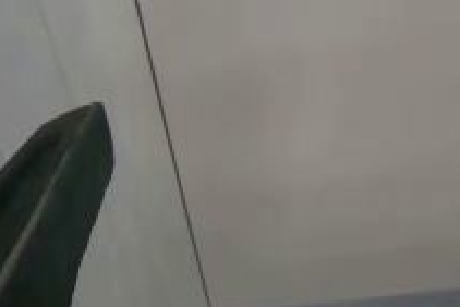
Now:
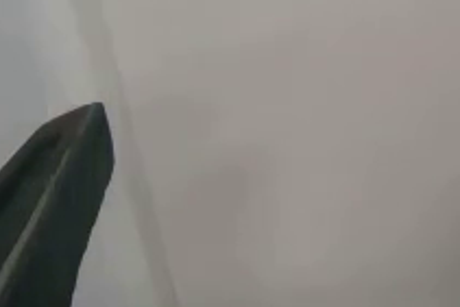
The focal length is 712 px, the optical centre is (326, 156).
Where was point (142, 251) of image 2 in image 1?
[153, 135]
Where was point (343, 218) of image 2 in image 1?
[361, 110]
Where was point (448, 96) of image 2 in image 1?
out of view
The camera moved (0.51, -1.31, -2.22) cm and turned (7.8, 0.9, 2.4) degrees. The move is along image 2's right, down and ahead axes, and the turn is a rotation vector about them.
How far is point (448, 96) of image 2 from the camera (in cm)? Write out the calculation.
Match in image 1: out of view, so can't triangulate
Depth by eye ≈ 56.1 cm
